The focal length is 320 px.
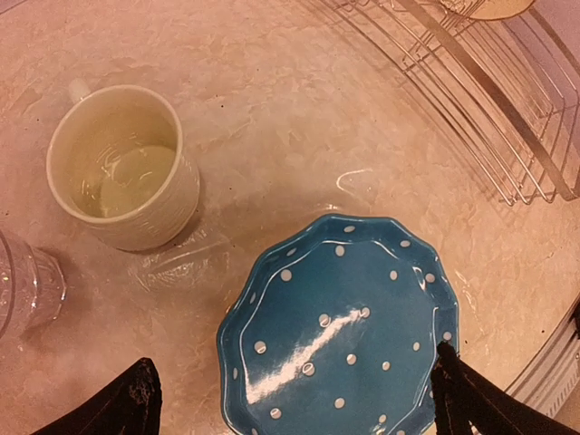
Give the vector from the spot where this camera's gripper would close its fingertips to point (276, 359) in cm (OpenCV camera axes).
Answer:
(-1.0, 3.7, 9.2)

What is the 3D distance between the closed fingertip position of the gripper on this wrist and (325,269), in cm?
12.0

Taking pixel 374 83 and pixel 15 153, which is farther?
pixel 374 83

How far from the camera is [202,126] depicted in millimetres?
269

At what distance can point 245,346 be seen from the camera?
0.180m

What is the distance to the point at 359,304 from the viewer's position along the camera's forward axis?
215 millimetres

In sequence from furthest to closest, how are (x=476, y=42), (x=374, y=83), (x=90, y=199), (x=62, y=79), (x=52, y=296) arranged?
(x=476, y=42), (x=374, y=83), (x=62, y=79), (x=90, y=199), (x=52, y=296)

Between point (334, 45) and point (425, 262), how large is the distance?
9.98 inches

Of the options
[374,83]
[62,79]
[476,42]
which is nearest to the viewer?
[62,79]

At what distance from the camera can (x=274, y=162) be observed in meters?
0.276

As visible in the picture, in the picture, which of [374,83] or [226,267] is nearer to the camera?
[226,267]

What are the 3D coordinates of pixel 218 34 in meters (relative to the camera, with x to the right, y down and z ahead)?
(-0.076, -0.194, 0.296)

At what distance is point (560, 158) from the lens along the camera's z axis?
0.400 metres

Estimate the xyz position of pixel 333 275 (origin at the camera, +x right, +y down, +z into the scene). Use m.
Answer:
(0.028, 0.039, 0.212)

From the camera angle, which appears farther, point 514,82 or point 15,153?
point 514,82

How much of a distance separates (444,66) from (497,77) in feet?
0.399

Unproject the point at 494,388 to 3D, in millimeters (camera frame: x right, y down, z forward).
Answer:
(54, 45, 65)

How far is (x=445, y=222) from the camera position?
0.999 feet

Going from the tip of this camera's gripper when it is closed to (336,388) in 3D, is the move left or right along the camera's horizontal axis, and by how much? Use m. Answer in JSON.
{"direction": "right", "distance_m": 0.030}

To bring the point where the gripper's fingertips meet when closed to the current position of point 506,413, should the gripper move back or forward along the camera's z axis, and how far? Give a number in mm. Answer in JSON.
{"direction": "back", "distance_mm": 41}

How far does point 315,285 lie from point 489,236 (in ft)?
0.779

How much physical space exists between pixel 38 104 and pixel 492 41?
0.661m

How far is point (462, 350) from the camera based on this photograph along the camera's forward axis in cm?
27.7

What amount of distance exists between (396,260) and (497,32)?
52.9cm

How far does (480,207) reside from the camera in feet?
1.056

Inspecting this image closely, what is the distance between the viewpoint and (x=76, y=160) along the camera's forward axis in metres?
0.185

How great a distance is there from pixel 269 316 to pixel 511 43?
632mm
